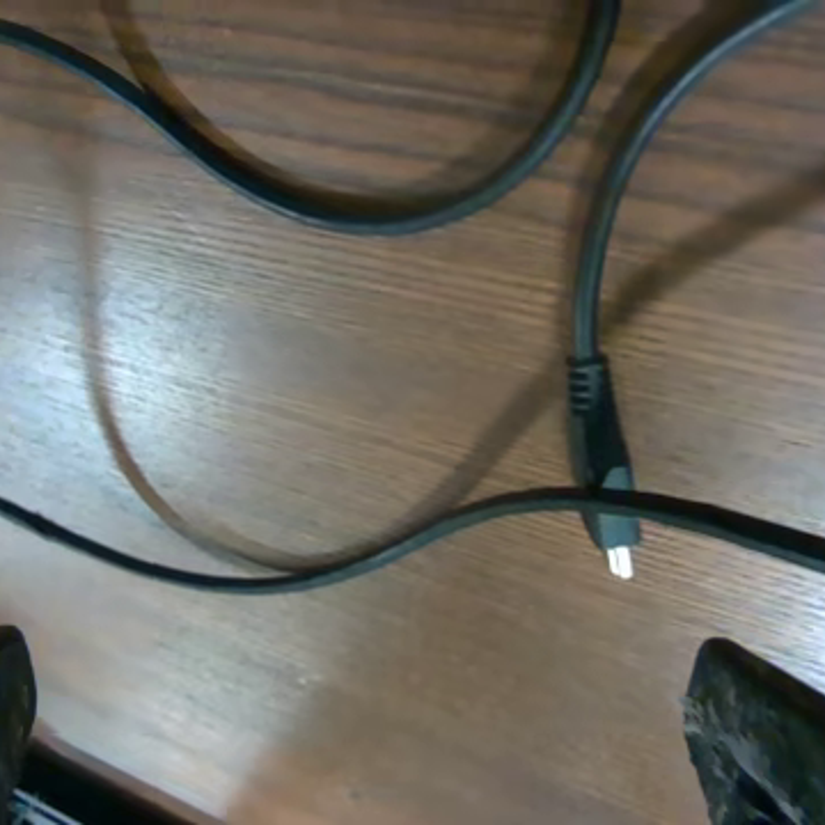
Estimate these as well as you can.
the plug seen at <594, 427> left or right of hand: Right.
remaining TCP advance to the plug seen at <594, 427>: 8 centimeters.
